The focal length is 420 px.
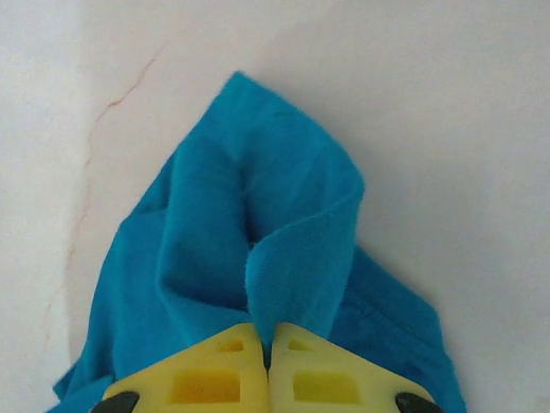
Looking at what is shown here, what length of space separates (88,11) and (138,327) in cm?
19.0

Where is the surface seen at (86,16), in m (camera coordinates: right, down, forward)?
(-0.116, -0.116, 0.247)

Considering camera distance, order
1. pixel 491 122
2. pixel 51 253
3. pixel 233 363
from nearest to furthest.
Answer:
pixel 233 363 < pixel 491 122 < pixel 51 253

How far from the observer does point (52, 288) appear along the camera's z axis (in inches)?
10.46

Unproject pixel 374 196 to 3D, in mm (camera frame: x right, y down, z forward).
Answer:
(45, -5, 188)

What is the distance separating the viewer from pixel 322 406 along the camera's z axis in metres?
0.062

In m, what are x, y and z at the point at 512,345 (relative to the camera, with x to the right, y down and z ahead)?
(0.096, 0.056, 0.171)

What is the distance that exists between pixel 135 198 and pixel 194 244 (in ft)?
0.243

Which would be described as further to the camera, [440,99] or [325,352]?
[440,99]

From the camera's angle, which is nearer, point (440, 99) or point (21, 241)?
point (440, 99)

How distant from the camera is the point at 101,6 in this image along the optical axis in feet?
0.794

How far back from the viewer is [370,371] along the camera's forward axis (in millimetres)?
72

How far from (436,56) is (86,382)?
0.834 feet

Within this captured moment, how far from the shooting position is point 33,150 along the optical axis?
268 mm

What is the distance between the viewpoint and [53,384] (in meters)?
0.269

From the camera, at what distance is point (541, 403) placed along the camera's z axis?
16.8cm

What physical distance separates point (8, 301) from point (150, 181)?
0.485ft

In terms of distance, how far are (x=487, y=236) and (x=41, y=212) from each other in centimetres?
25.8

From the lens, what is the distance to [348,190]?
17.9cm

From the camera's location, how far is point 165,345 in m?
0.214

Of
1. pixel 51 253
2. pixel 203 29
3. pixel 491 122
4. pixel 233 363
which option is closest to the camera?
pixel 233 363

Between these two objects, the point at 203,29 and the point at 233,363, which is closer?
the point at 233,363

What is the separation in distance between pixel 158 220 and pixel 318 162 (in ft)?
0.306
